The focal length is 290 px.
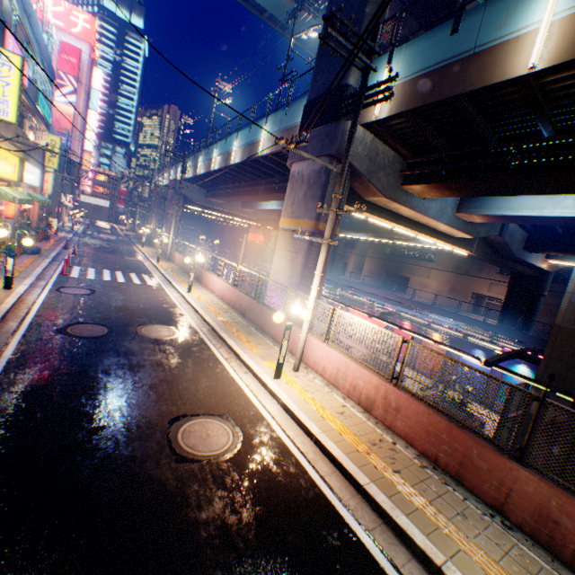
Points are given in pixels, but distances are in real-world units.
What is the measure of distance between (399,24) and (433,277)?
46779mm

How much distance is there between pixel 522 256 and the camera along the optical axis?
24.0m

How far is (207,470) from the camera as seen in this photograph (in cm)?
484

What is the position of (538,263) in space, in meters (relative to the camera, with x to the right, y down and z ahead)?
(22.93, -2.17, 26.25)

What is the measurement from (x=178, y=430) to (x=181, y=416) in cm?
46

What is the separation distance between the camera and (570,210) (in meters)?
13.0

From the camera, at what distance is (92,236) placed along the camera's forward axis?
116 ft

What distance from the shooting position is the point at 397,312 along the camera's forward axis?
2111 cm

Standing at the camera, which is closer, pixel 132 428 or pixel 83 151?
pixel 132 428

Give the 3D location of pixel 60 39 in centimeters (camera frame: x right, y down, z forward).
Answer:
(-3551, -3888, 4500)

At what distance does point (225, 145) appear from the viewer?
25.5m

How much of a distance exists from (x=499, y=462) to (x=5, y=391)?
9.31 m

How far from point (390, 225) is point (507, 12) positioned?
10.2 m

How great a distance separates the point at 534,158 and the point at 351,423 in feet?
34.2

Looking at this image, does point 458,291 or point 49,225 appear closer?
point 49,225

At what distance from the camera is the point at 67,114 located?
46781 mm

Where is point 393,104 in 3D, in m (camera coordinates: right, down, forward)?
(3.97, -6.81, 10.71)

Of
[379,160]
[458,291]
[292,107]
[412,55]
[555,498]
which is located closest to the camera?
[555,498]

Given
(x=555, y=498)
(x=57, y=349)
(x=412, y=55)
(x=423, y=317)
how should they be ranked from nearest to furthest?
(x=555, y=498), (x=57, y=349), (x=412, y=55), (x=423, y=317)

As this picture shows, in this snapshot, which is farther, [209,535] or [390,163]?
[390,163]

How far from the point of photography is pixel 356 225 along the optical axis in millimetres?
38812

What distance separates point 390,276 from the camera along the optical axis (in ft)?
200

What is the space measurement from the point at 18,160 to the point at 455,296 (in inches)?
2132
